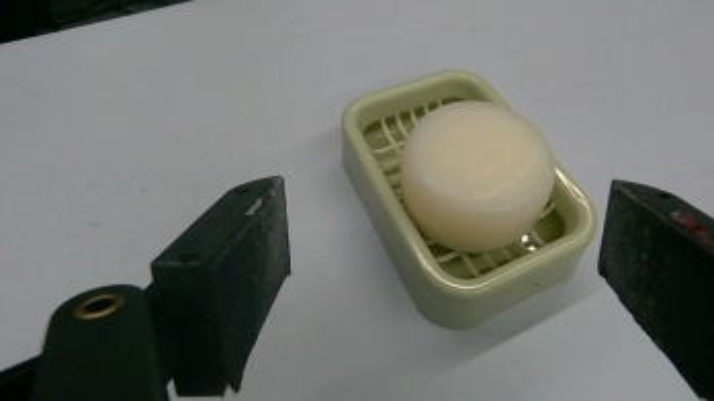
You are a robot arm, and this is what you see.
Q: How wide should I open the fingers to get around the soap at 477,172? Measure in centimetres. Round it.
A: 6 cm.
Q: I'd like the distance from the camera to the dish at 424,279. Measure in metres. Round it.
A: 0.18 m.
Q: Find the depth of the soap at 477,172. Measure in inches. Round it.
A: 7 in.
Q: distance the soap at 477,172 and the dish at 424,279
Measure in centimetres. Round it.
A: 5 cm.
